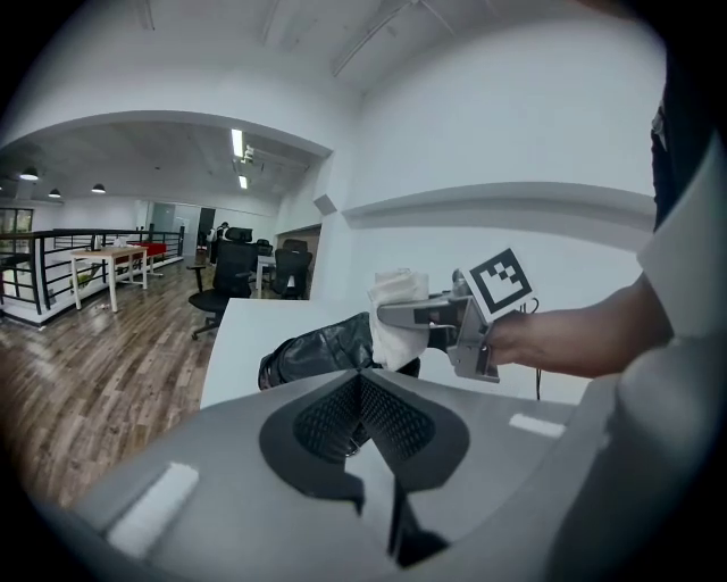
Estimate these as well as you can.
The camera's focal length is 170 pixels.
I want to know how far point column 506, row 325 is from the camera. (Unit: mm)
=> 149 mm
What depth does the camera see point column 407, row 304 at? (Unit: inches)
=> 8.6 in
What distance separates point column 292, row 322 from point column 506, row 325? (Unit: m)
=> 0.640 m
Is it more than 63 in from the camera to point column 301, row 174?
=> yes
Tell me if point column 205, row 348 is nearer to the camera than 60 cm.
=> no
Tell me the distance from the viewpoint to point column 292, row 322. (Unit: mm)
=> 631 mm
